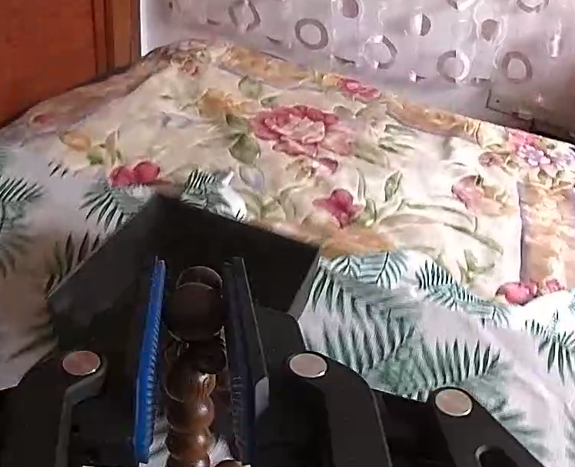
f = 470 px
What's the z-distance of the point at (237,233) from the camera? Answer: Estimated at 32.4 cm.
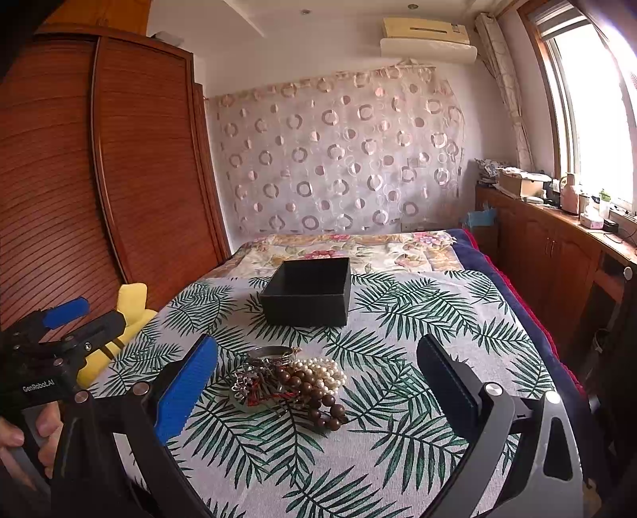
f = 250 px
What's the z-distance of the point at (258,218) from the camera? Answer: Estimated at 234.6 cm.
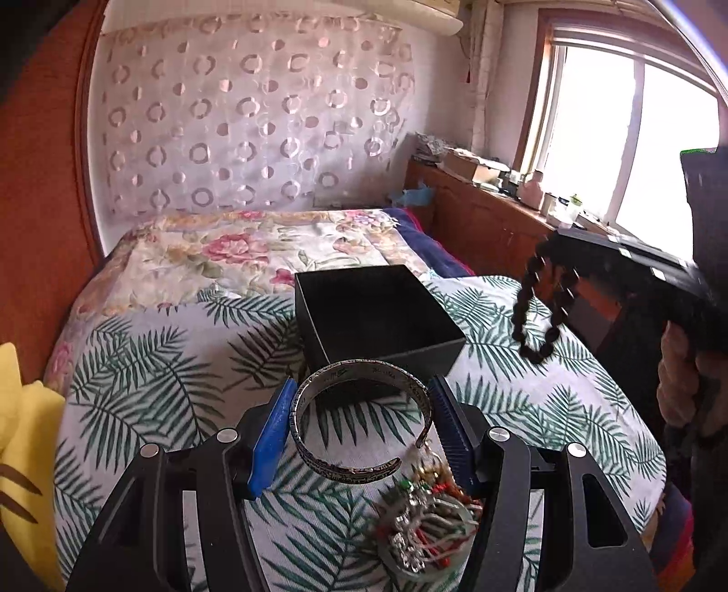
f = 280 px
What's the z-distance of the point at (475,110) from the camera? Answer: Estimated at 157.1 cm.
